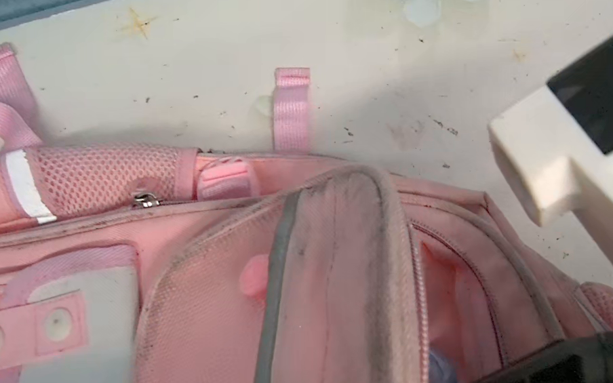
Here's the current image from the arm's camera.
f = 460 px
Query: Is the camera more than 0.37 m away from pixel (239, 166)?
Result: No
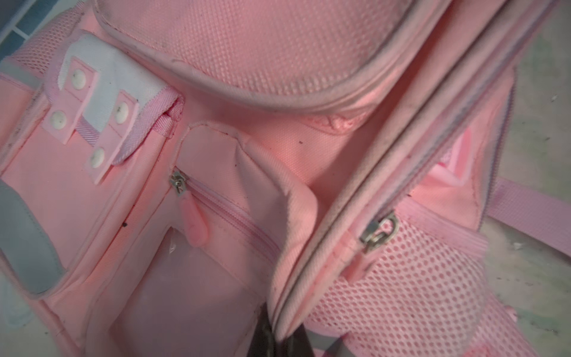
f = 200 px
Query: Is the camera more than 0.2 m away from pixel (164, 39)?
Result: No
